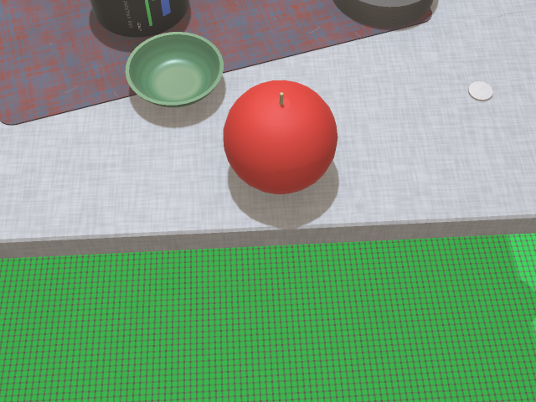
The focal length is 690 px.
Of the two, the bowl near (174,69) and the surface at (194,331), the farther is the surface at (194,331).
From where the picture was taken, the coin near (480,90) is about 58 cm away.
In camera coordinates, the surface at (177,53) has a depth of 59 cm.
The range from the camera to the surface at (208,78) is 57 cm.
